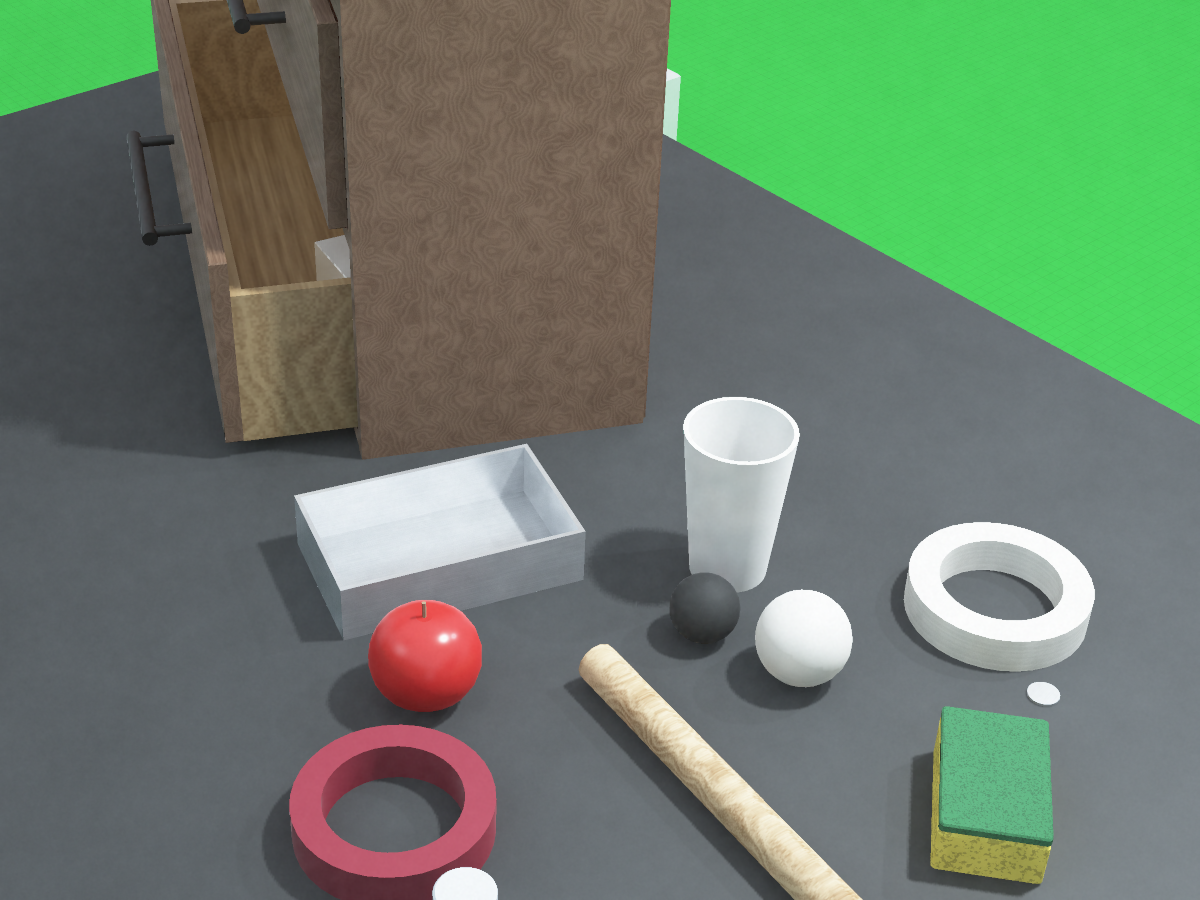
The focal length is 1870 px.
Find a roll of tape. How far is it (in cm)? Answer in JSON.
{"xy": [986, 632], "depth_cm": 111.5}
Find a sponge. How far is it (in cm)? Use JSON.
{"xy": [991, 795], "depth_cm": 99.2}
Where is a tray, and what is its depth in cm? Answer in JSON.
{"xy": [438, 533], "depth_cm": 120.4}
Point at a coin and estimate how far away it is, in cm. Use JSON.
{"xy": [1043, 694], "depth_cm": 110.5}
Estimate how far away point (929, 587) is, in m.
1.146
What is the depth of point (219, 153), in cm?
158.4
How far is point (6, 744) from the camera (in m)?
1.045
